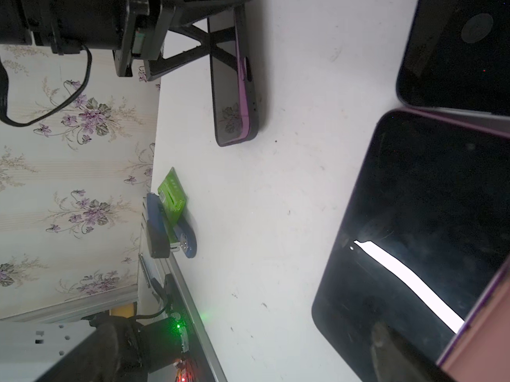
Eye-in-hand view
<question>If the green packet at (x=173, y=197) were moved farther out on its current side of the gripper, which way would it go in the image, left or right?
Options: right | left</question>
<answer>left</answer>
<question>If this photo were flipped horizontally, which side of the green packet at (x=173, y=197) would the phone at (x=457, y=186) appear on, left or right?
Options: right | left</question>
<answer>left</answer>
<question>If a second camera were placed far out along the first camera's view direction, facing back at it, which object would it see as more distant, the phone or the green packet at (x=173, y=197)?
Options: the phone | the green packet</question>
<answer>the phone</answer>
<question>With two side-by-side cameras at this spot, which would have the bigger pixel offset between views: the phone or the green packet at (x=173, y=197)?
Options: the green packet | the phone</question>
<answer>the phone</answer>
<question>If this photo were mirrored left to right, would the phone end up on the left half?
Options: no | yes</question>
<answer>yes</answer>
